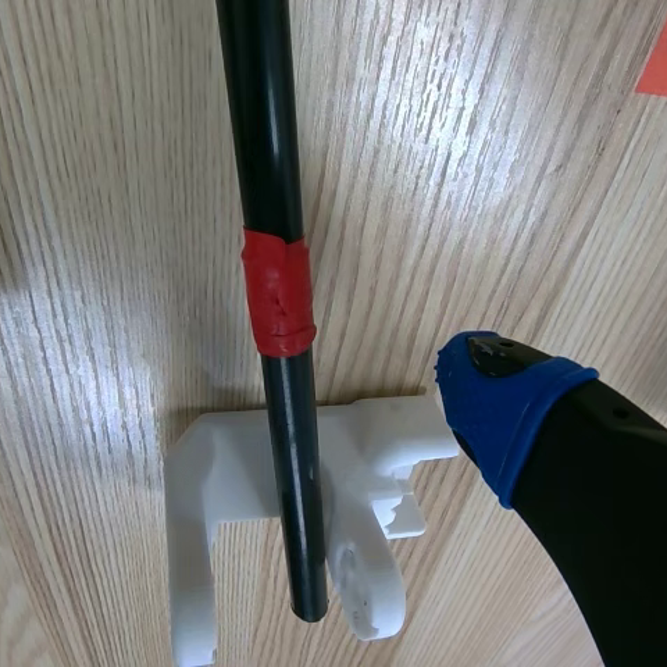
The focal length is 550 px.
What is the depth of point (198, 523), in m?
0.15
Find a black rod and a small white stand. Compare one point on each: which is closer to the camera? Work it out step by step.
Black rod: pixel (273, 182), depth ≈ 9.4 cm
Small white stand: pixel (214, 516), depth ≈ 15.5 cm
Compare the depths: 9.4 < 15.5
Closer to the camera: black rod
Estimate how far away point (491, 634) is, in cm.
31.1
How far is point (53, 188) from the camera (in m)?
0.12
